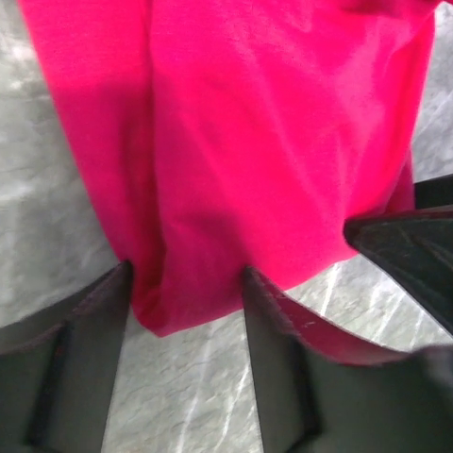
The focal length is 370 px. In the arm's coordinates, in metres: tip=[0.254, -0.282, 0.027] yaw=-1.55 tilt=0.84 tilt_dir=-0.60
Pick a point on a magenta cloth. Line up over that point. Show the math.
Magenta cloth: at (233, 126)
Spot straight below the gripper: (185, 272)
Error right in the picture ≈ 0.013 m
Error up in the picture ≈ 0.058 m
Picture right, in the arm's axes = (cos(yaw), sin(yaw)) = (cos(-1.55), sin(-1.55)) = (0.021, -1.000)
Picture up, in the arm's axes = (-sin(yaw), cos(yaw)) = (1.000, 0.021)
Move = error right × picture right + error up × picture up = 0.013 × (0.021, -1.000) + 0.058 × (1.000, 0.021) = (0.058, -0.012) m
Target = tip + move = (0.254, -0.282) + (0.058, -0.012) = (0.312, -0.294) m
Length of the move = √(0.058² + (-0.012)²) = 0.059 m
Lined up to begin with (within 0.02 m)? 0.059 ≥ 0.02, so no
